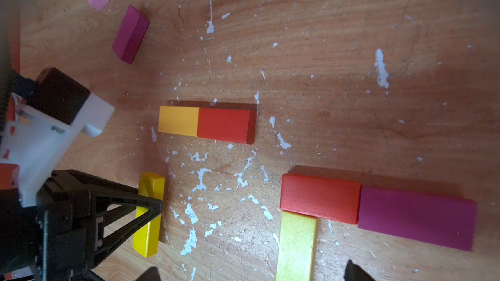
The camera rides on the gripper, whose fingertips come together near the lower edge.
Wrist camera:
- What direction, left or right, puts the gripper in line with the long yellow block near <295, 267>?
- Pretty sure it's right.
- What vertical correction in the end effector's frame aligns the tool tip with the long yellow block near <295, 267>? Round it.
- You'd move 0.06m down.
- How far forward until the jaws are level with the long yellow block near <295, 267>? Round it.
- Estimated 0.05m.
